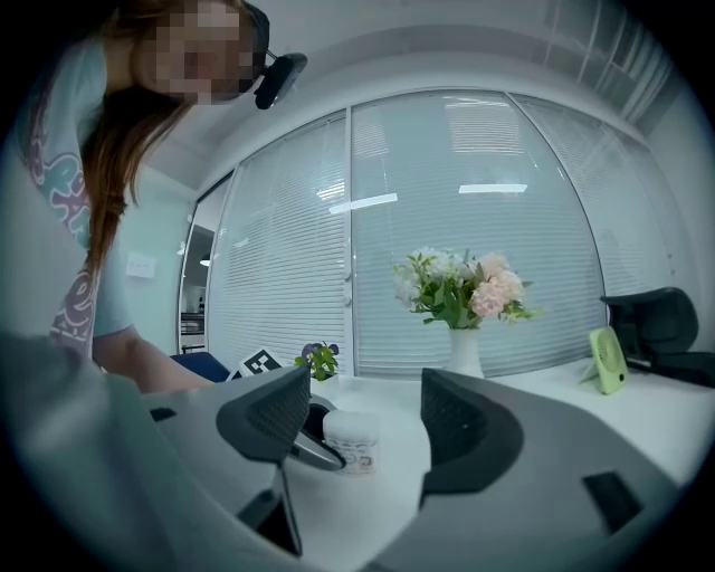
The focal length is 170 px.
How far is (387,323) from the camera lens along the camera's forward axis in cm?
58.1

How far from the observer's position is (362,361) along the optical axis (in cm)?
59.3

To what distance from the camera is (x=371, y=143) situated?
2.268 ft

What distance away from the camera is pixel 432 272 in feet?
0.659

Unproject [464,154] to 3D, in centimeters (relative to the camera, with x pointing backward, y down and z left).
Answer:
(-53.9, -59.7, -44.4)

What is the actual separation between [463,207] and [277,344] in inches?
38.08

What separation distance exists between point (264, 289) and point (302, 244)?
1.006ft

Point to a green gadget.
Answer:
(607, 361)

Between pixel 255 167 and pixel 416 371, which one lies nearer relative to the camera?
pixel 416 371

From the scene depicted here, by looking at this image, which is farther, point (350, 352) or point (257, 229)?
point (257, 229)

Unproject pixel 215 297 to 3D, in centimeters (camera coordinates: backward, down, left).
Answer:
(-93.2, 3.6, 99.6)

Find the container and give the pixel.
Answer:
(352, 442)

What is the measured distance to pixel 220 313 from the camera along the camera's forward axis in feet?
2.919

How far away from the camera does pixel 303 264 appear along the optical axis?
719 millimetres

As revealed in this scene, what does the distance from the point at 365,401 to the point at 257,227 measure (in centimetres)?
103.3

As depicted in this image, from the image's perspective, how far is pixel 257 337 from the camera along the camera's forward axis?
76.1 cm

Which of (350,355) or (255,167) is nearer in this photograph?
(350,355)

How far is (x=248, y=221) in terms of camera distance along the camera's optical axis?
2.986 ft

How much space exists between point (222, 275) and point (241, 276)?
23.5 cm
